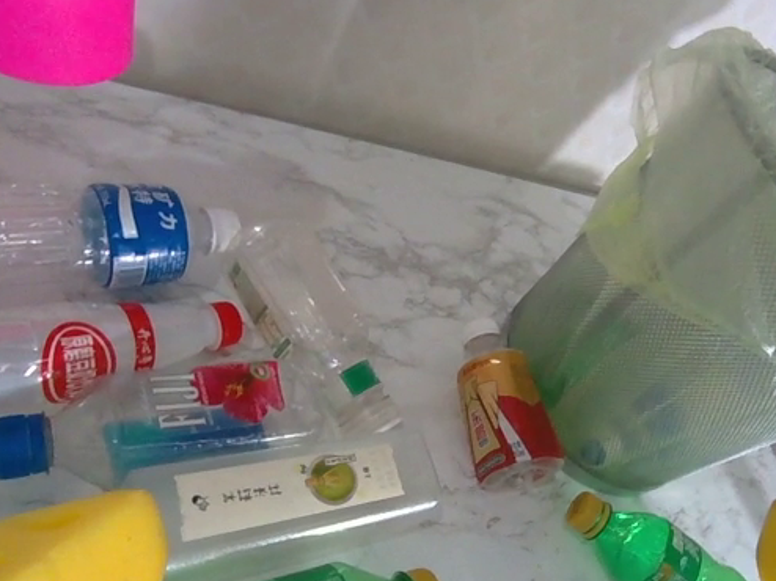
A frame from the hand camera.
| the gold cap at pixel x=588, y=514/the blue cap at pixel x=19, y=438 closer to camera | blue cap |
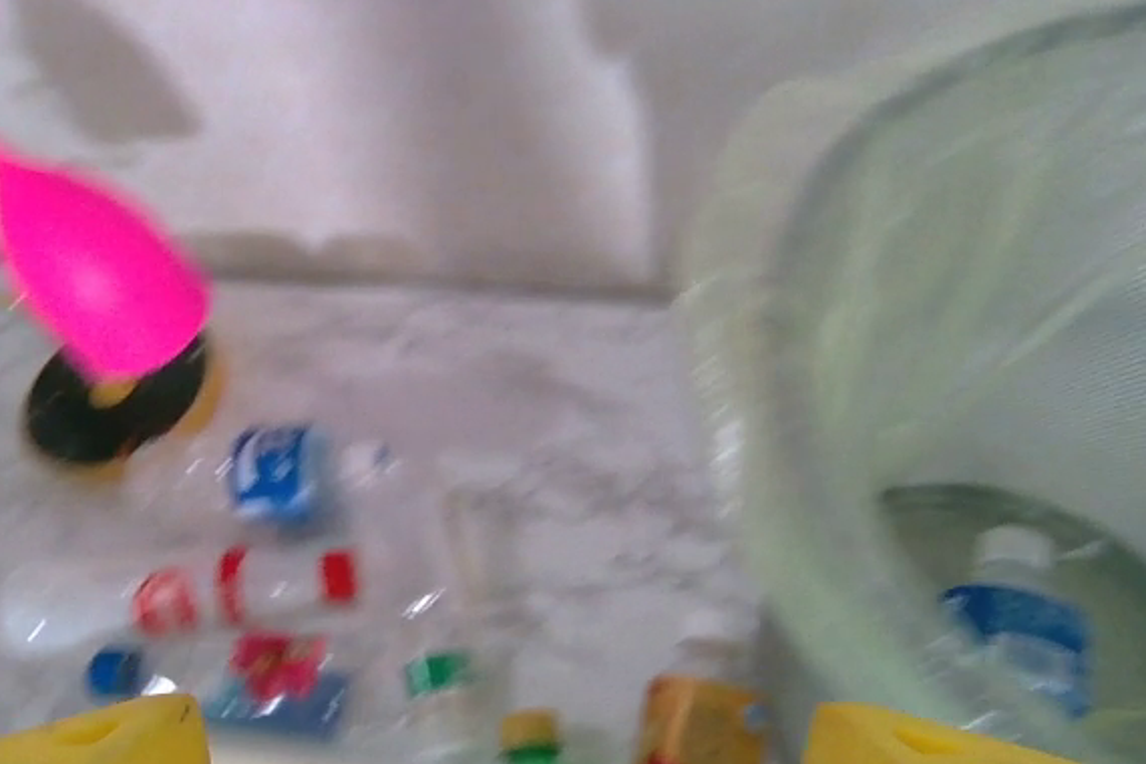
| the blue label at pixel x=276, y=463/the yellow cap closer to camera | yellow cap |
